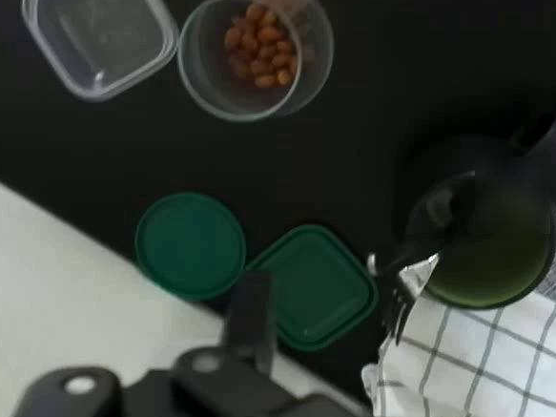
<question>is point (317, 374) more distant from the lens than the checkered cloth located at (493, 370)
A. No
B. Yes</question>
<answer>B.</answer>
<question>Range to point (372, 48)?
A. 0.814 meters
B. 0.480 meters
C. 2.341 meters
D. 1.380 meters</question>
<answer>B.</answer>
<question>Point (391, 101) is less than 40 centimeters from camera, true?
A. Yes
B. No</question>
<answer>B.</answer>
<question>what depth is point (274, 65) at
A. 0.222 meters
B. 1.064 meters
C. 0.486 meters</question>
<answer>C.</answer>
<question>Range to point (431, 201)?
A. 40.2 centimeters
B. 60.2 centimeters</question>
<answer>A.</answer>
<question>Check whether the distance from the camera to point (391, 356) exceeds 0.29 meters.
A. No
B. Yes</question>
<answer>B.</answer>
